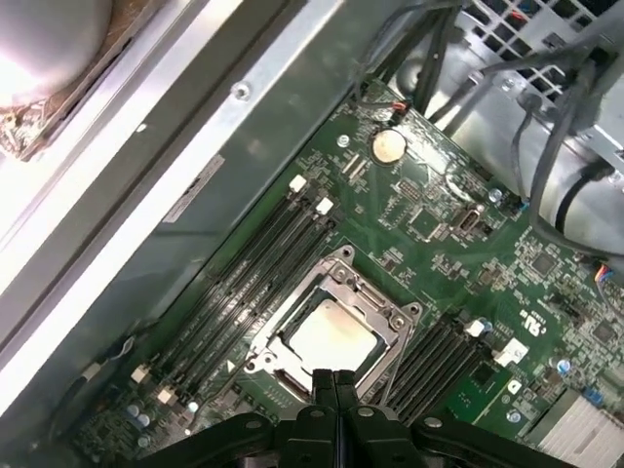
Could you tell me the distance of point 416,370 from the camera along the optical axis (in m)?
0.242

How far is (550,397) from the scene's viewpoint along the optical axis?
24.3cm

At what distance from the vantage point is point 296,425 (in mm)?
106

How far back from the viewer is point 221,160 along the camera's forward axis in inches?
5.33

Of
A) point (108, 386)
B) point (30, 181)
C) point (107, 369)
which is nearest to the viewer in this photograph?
point (107, 369)

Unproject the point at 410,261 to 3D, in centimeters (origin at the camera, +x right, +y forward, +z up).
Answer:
(6.3, 24.2, -1.5)

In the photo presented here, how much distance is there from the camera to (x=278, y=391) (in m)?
0.243

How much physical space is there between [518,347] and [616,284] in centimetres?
7.4

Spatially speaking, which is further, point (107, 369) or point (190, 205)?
point (107, 369)

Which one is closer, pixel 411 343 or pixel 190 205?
pixel 190 205

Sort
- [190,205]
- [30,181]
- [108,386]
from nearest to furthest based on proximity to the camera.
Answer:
[190,205] → [108,386] → [30,181]

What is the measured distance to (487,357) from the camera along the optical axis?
0.233 meters

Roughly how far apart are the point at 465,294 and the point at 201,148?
202 mm

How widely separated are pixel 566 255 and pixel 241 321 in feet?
0.686

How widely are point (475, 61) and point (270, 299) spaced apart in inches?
8.16

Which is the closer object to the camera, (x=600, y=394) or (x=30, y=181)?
(x=600, y=394)

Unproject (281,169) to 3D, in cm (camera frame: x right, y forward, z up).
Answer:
(-1.7, 23.8, 4.2)

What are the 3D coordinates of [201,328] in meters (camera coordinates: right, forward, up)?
(-0.068, 0.241, -0.056)

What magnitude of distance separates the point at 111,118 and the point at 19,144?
61 mm

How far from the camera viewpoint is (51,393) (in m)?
0.171

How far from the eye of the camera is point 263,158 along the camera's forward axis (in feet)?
0.609

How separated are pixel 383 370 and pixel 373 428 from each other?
0.144 m

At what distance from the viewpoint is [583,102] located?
0.170 m
